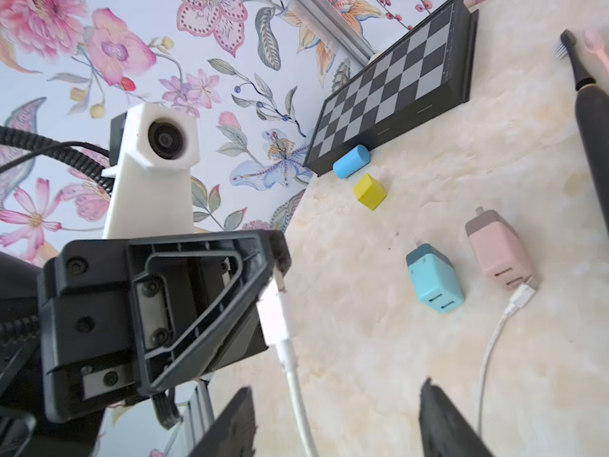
The sideways correction needed to align the end effector with the cyan adapter at pixel <433, 277> is 8 centimeters to the right.
The horizontal offset in the image from the tool tip to the yellow cube is 4 centimeters to the right.
Relative to the jaws, the side-to-side position of the pink adapter at pixel <497, 249> is 11 centimeters to the right.
From the fingertips, the distance to the blue cylinder comes to 43 centimeters.
Counting only the direction the gripper points, the pink adapter at pixel <497, 249> is ahead of the jaw tips by 14 centimeters.
